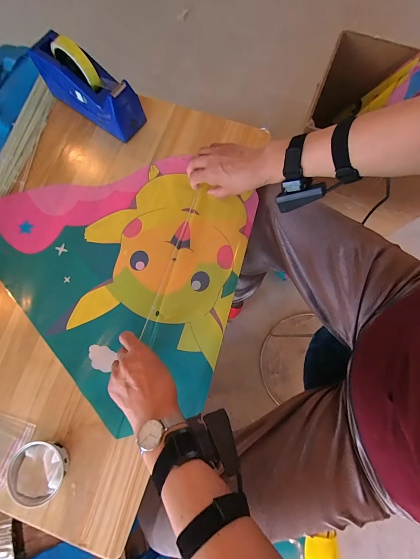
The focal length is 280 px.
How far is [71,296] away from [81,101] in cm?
36.9

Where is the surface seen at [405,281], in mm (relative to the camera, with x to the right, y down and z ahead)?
(328, 3, 473)

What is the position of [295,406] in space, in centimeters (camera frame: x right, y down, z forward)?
(15.9, 23.8, 52.7)

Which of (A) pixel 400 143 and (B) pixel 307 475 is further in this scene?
(B) pixel 307 475

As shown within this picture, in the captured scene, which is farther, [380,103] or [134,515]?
[380,103]

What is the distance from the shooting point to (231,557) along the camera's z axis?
232mm

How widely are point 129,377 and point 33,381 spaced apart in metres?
0.229

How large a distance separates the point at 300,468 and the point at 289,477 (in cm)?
2.0

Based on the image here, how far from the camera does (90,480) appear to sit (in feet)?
1.441

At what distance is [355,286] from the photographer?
0.495m

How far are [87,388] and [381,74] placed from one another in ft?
3.783

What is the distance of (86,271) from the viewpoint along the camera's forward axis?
51.9cm

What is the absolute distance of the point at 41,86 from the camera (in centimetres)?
59.6

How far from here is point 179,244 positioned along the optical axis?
1.715 ft

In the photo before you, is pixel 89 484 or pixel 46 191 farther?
pixel 46 191

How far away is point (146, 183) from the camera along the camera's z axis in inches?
21.93

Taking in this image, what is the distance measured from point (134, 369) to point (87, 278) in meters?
0.231

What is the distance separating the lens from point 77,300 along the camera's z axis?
506 mm

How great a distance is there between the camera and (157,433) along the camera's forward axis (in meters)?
0.321

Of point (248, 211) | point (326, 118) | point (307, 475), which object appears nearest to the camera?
point (307, 475)

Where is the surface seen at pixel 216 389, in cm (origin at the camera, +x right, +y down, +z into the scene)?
(2.2, 39.2, 100.1)

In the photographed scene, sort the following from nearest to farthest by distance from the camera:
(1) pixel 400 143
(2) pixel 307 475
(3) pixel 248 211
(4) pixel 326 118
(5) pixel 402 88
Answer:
(1) pixel 400 143 < (2) pixel 307 475 < (3) pixel 248 211 < (5) pixel 402 88 < (4) pixel 326 118

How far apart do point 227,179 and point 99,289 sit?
11.60 inches
